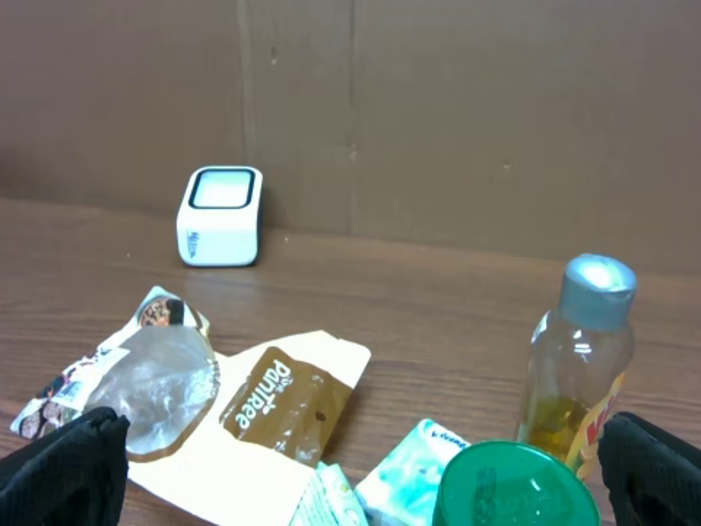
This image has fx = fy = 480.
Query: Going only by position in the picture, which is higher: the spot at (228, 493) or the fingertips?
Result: the fingertips
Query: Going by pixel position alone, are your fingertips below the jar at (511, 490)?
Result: no
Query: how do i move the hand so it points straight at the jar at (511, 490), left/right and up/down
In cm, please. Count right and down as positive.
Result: +5.8, +10.1
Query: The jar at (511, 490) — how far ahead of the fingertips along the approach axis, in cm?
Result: 7.1
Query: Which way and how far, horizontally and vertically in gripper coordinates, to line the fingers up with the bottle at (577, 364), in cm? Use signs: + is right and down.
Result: +9.5, +6.6
